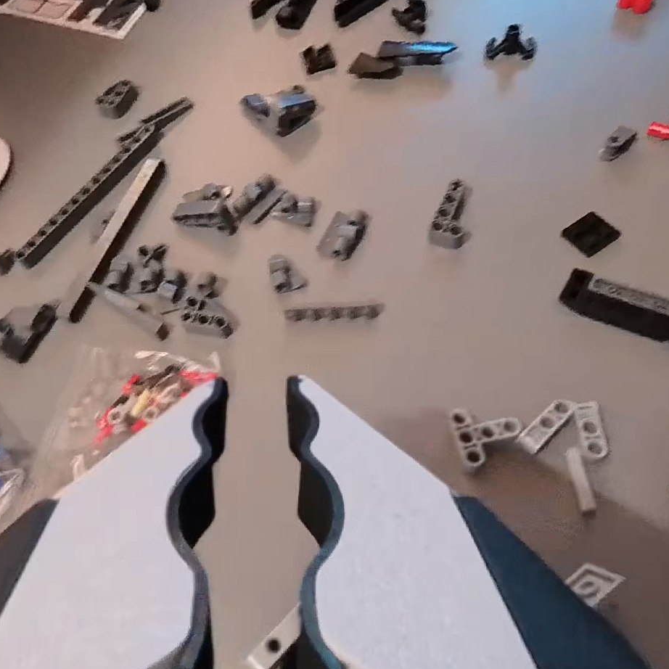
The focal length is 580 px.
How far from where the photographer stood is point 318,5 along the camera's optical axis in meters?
0.381

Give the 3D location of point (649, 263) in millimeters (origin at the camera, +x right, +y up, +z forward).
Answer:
(124, 24, 265)

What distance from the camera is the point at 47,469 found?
22.7 cm

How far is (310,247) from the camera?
0.286 m

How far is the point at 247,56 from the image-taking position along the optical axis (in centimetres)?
36.5

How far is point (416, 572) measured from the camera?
0.257 ft

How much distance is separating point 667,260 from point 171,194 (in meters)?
0.227

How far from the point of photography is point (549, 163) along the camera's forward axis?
0.299 m

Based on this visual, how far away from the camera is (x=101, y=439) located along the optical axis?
0.232 meters

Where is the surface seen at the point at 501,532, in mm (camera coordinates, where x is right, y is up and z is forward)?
(25, -31, 88)

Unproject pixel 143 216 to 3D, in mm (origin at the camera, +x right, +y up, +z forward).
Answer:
(-101, 57, 307)

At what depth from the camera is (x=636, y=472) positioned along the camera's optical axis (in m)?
0.217

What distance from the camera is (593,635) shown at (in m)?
0.071
